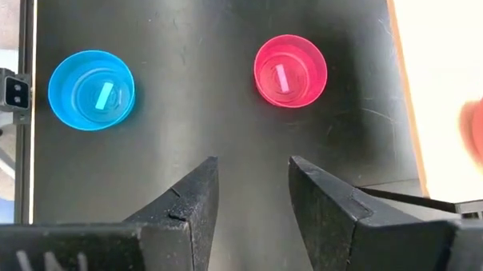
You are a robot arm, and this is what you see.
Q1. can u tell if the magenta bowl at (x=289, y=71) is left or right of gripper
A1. Right

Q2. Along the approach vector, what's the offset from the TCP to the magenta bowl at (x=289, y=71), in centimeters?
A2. Around 36.1 centimeters

